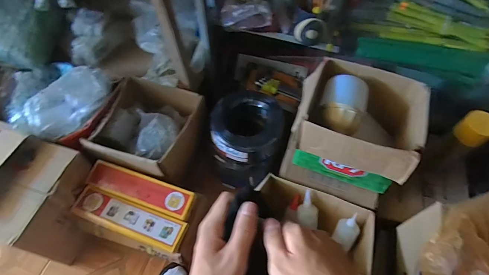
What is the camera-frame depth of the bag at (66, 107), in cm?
82.2
